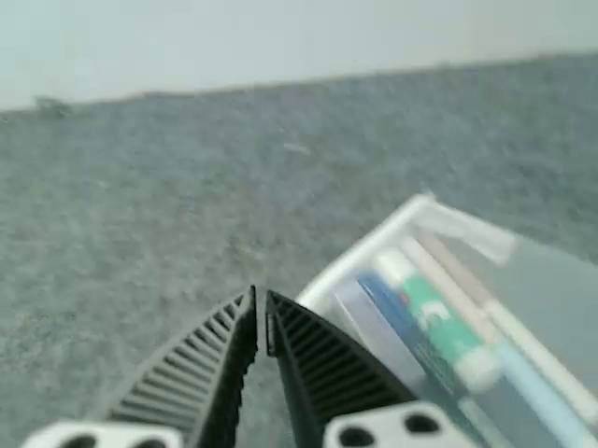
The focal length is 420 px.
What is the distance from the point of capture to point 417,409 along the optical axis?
0.076m

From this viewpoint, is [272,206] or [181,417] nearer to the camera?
[181,417]

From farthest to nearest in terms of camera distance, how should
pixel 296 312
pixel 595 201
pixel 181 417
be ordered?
pixel 595 201
pixel 296 312
pixel 181 417

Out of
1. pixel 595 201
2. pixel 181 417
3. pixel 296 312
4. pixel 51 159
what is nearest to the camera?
pixel 181 417

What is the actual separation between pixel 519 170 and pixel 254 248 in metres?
0.184

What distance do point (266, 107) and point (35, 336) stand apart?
0.251 m

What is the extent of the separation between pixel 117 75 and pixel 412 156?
0.289 metres

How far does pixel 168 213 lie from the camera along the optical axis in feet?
0.942

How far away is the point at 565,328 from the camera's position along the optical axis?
0.646 feet

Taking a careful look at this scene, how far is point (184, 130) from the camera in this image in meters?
0.362

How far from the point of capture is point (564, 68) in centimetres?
37.8

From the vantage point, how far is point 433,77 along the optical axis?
38.6 cm

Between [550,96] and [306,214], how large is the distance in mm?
239

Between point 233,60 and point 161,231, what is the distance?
0.205 meters

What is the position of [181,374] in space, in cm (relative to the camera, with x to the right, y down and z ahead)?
(-2.5, 3.1, 8.9)

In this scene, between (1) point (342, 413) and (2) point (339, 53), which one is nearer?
(1) point (342, 413)

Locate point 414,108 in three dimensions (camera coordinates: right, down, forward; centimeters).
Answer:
(9.7, -10.0, 35.5)

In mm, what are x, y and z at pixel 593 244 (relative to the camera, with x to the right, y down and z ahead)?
(161, 9, 231)

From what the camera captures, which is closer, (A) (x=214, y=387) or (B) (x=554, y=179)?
(A) (x=214, y=387)

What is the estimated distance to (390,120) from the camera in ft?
1.134

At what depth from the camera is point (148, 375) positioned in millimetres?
89

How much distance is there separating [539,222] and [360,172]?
11.6 centimetres

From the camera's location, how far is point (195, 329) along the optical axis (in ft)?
0.348
